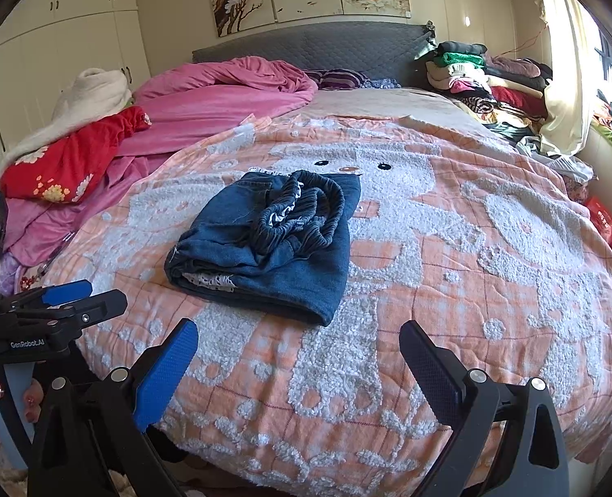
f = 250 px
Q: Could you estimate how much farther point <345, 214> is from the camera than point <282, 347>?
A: 7cm
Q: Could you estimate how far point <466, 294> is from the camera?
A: 20cm
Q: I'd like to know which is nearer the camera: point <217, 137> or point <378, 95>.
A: point <217, 137>
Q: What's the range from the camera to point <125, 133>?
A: 50cm
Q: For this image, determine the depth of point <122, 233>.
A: 37cm
